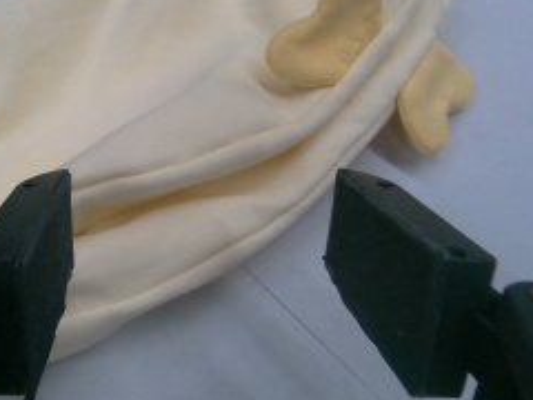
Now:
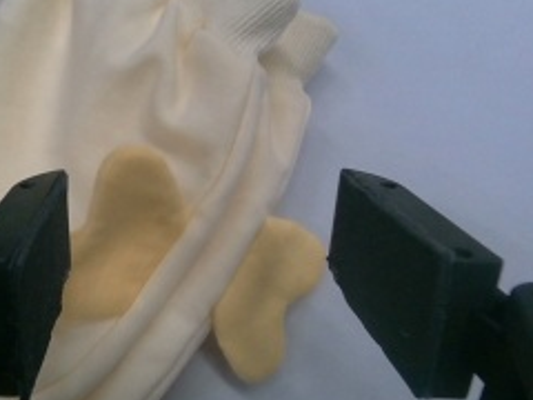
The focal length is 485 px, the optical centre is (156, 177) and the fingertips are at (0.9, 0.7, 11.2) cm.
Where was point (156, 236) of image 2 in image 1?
[361, 31]
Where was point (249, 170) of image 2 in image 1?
out of view
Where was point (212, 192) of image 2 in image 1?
[401, 7]
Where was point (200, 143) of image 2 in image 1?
out of view
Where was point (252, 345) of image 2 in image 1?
[427, 123]
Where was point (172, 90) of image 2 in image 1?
out of view
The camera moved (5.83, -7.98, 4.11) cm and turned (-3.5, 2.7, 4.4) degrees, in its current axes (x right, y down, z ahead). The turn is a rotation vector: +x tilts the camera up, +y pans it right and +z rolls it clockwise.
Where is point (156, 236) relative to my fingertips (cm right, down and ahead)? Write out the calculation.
Match in image 1: (361, 31)
Lens distortion: small
With the camera's turn undone = (361, 31) rotated by (3.5, -2.7, -4.4) degrees = (326, -14)
Parallax in y = -14 - 236 = -250 px
Pixels from centre = -14 - 177 = -191 px
Depth = (focal length * move down - pixels from centre * move ahead) / parallax = (485 * (-7.98) - (-191) * 4.11) / (-250) = (-3870.3 - (-785.01)) / (-250) = -3085.29 / (-250) = 12.3 cm
Right of the camera = (x - centre x) * depth / focal length = (156 - 156) * 12.3 / 485 = 0.0 cm
Down from the camera = (y - centre y) * depth / focal length = (236 - 177) * 12.3 / 485 = 1.5 cm
From the fingertips = (right, down, depth) - fingertips = (0.0, 1.5, 12.3) - (0.9, 0.7, 11.2) = (-0.9, 0.8, 1.1) cm
Between the fingers? maybe
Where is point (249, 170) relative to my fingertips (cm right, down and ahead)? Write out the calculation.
Match in image 1: out of view, so can't triangulate
Estimated depth: about 13.2 cm
Right of the camera = (x - centre x) * depth / focal length = (249 - 156) * 13.2 / 485 = 2.5 cm
Down from the camera = (y - centre y) * depth / focal length = (170 - 177) * 13.2 / 485 = -0.2 cm
From the fingertips = (right, down, depth) - fingertips = (2.5, -0.2, 13.2) - (0.9, 0.7, 11.2) = (1.6, -0.9, 2.0) cm
Between the fingers? no
